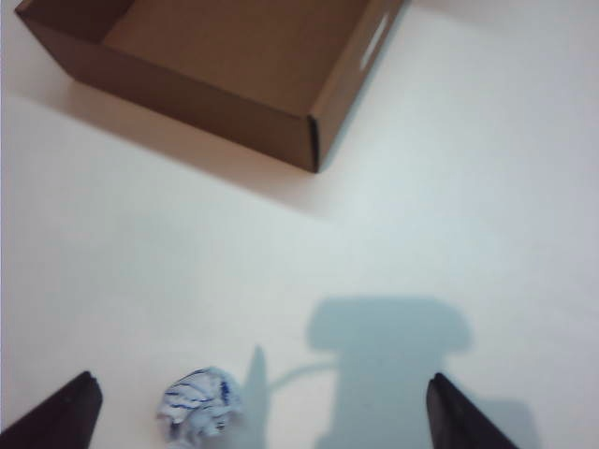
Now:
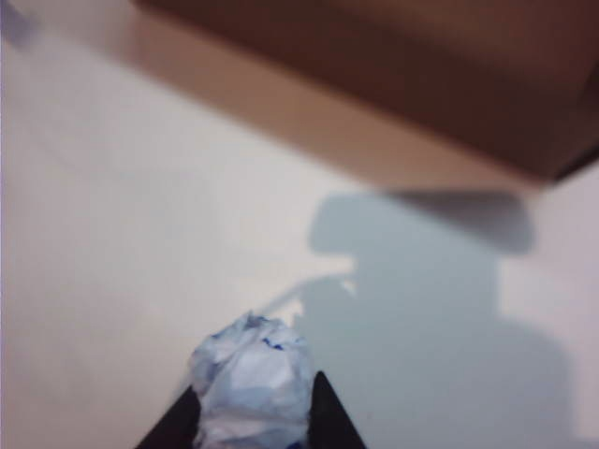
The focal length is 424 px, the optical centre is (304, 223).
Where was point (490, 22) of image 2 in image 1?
[292, 83]
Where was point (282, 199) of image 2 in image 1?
[164, 183]
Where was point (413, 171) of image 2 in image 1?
[247, 165]
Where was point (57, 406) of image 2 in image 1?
out of view
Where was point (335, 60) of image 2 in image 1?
[191, 95]
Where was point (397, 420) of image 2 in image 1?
[230, 314]
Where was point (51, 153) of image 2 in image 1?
[5, 158]
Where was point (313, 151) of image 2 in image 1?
[186, 154]
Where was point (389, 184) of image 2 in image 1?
[232, 173]
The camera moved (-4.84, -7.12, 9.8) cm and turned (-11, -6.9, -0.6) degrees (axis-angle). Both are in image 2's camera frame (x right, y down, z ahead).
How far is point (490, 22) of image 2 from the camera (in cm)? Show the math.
Match in image 1: (292, 83)
Lens distortion: small
Without the rotation = (292, 83) rotated by (11, 6.9, 0.6) degrees = (347, -15)
Disparity in x = 347 - 490 = -143 px
Pixels from centre = 347 - 304 = 43 px
Depth = (focal length * move right - pixels from centre * move ahead) / disparity = (424 * (-4.84) - 43 * 9.8) / (-143) = (-2052.16 - 421.4) / (-143) = -2473.56 / (-143) = 17.3 cm
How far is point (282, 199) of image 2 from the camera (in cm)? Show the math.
Match in image 1: (164, 183)
Lens distortion: small
Without the rotation = (164, 183) rotated by (11, 6.9, 0.6) degrees = (216, 100)
Disparity in y = 100 - 199 = -99 px
Pixels from centre = 100 - 223 = -123 px
Depth = (focal length * move down - pixels from centre * move ahead) / disparity = (424 * (-7.12) - (-123) * 9.8) / (-99) = (-3018.88 - (-1205.4)) / (-99) = -1813.48 / (-99) = 18.3 cm
